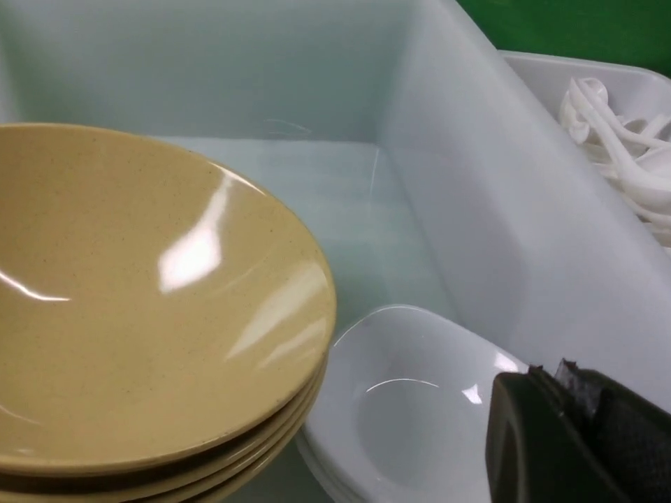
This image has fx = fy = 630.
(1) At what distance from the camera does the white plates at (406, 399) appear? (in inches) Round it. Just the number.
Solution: 14
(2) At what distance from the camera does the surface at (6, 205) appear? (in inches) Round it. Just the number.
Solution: 13
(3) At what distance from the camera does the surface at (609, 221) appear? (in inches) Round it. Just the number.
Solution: 13
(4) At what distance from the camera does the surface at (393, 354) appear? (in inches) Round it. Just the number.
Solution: 15
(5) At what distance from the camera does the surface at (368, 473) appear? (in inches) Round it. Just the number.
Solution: 12
